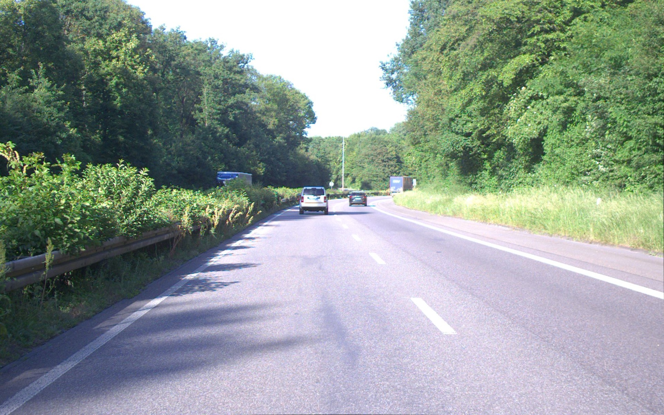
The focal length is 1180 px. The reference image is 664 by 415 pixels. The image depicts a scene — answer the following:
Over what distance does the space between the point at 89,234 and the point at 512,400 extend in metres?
7.54

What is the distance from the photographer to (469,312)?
14.8 m

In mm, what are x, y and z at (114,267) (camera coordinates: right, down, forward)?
(-3209, 955, 17676)

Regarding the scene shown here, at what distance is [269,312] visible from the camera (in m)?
14.7

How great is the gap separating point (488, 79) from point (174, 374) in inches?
2159

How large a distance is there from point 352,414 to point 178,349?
11.8 feet

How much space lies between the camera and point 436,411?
824 cm

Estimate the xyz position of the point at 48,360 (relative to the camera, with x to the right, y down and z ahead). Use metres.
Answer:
(-2.50, 1.39, 10.53)

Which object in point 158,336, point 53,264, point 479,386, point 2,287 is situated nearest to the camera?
point 479,386

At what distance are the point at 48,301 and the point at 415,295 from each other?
20.0ft

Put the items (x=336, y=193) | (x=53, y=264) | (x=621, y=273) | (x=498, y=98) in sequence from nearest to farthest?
(x=53, y=264) < (x=621, y=273) < (x=498, y=98) < (x=336, y=193)

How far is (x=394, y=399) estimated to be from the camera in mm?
8776

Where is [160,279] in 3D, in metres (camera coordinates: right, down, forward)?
(-2.80, 1.26, 19.58)

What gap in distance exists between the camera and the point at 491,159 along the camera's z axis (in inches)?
3149

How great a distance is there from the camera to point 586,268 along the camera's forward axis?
22.9m

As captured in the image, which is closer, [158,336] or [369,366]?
[369,366]

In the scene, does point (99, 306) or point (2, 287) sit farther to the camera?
point (99, 306)

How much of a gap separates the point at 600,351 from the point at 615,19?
4728cm

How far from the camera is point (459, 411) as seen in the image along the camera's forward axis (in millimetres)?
8253

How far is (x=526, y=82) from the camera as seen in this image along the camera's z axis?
64991 millimetres

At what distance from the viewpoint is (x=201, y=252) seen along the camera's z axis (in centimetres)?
2721

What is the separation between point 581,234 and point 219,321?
2527cm

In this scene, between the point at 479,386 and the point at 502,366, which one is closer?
the point at 479,386
